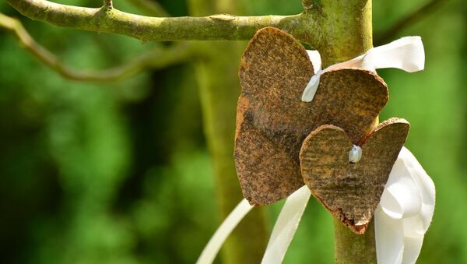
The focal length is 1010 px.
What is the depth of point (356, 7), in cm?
51.7
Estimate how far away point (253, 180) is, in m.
0.501
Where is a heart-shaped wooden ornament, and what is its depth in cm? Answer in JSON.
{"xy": [292, 116], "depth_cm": 50.2}
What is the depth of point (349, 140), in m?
0.496
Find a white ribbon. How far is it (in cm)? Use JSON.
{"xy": [374, 61], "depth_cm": 50.4}
